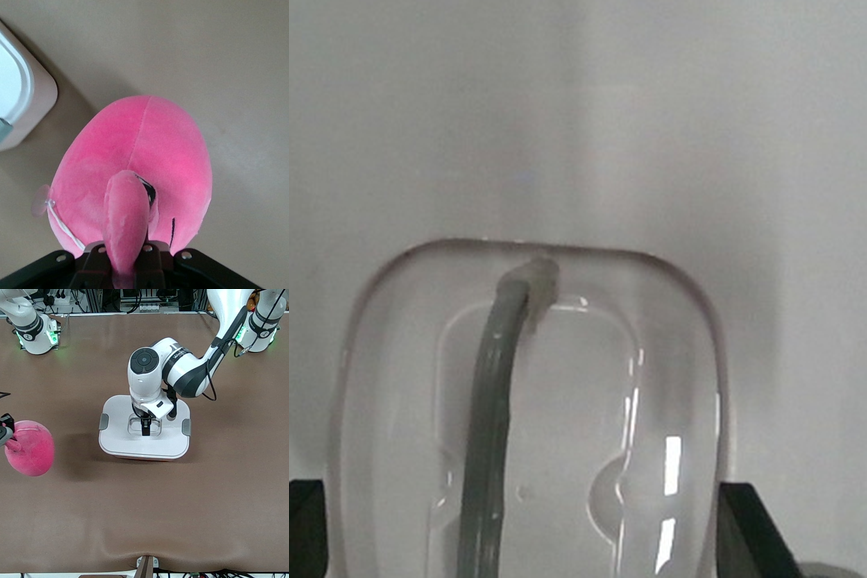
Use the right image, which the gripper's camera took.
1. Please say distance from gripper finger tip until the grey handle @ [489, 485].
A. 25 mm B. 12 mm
B. 12 mm
